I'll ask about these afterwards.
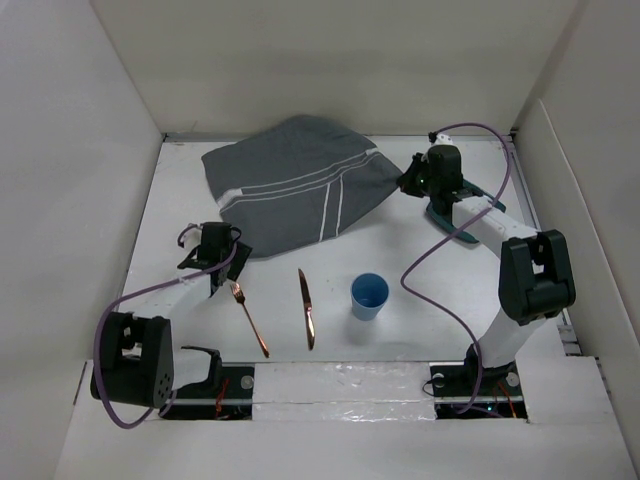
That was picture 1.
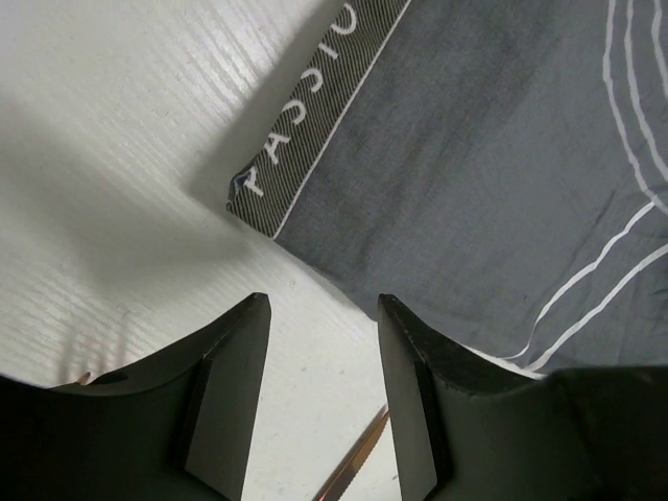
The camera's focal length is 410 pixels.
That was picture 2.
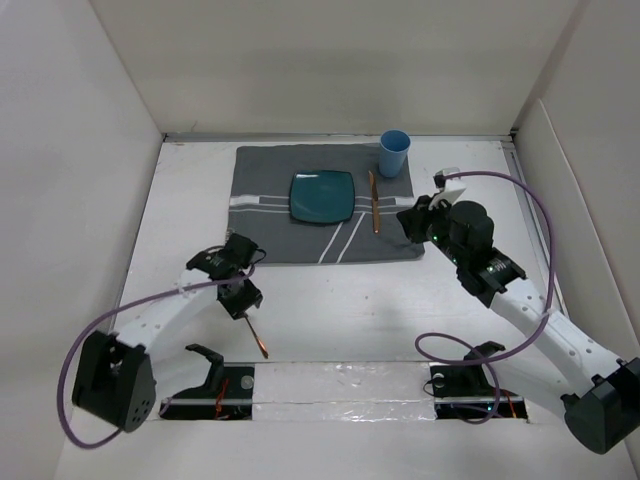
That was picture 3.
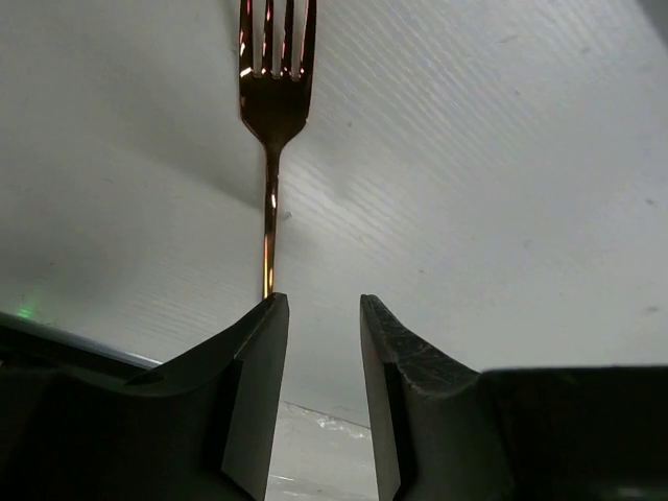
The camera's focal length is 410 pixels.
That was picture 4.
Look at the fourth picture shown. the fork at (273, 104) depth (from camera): 0.13m
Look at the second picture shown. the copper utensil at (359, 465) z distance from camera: 0.26m
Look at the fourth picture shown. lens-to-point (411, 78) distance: 0.13m
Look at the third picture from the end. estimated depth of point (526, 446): 0.04m
